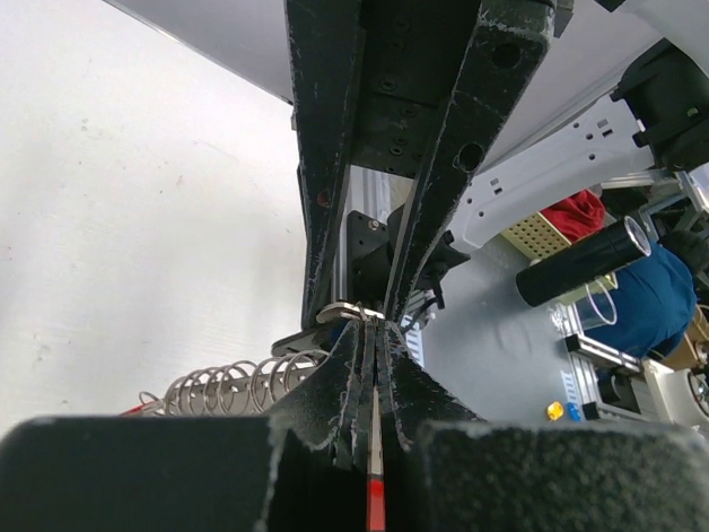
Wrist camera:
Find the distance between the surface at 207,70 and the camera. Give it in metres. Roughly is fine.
0.61 metres.

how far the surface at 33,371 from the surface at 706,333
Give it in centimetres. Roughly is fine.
434 centimetres.

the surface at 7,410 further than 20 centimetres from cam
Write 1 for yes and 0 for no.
1

